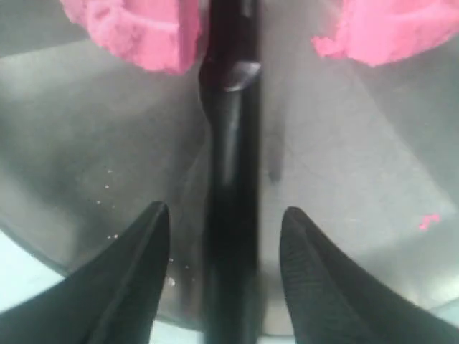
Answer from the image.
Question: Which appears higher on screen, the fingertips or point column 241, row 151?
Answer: point column 241, row 151

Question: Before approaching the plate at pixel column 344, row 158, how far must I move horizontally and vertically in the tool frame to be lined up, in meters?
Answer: right 0.042 / up 0.026

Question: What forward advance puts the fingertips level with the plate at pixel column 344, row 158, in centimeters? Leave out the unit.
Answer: 1.7

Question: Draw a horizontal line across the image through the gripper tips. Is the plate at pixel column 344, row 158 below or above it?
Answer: above

